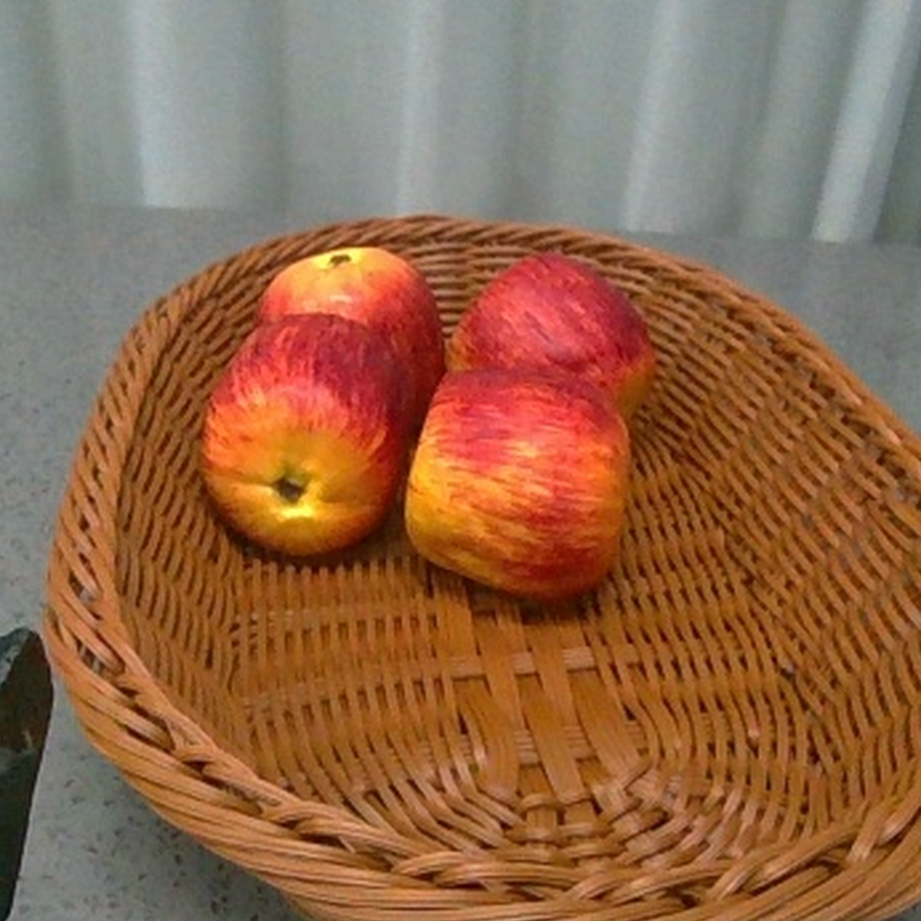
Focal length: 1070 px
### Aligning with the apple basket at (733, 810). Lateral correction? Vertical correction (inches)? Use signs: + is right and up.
[3.0, -5.5]

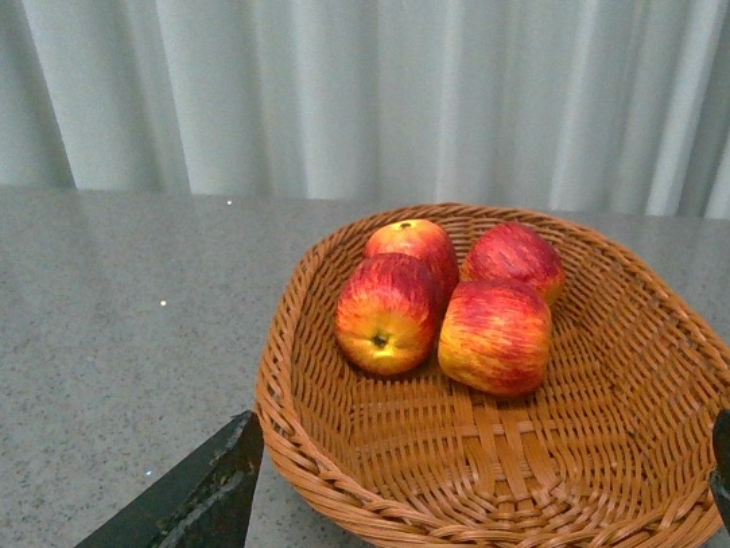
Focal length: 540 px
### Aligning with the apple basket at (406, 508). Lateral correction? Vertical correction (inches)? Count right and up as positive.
[-0.7, -3.2]

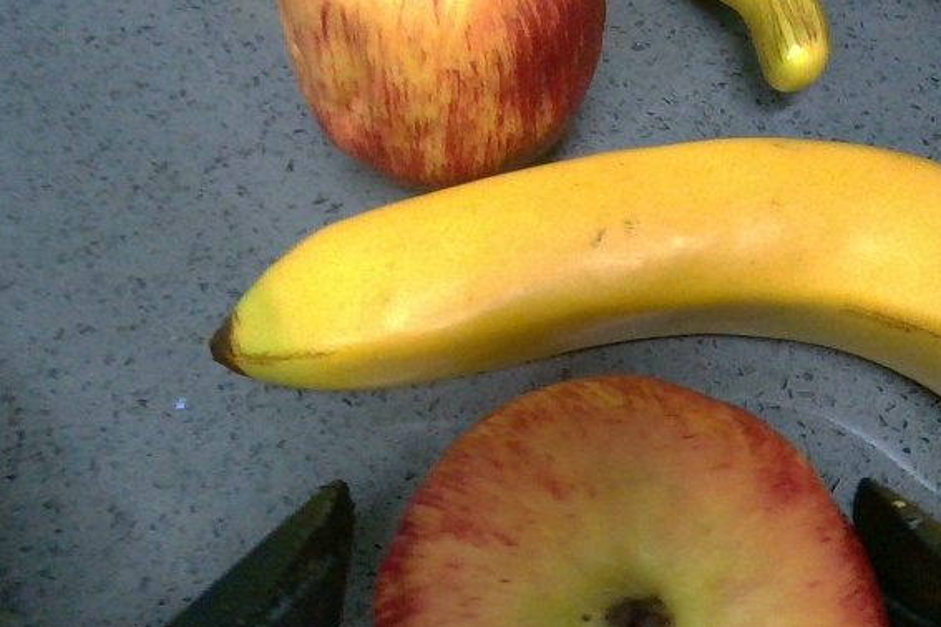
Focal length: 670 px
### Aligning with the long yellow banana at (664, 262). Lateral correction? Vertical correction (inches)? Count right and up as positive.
[0.6, 1.0]

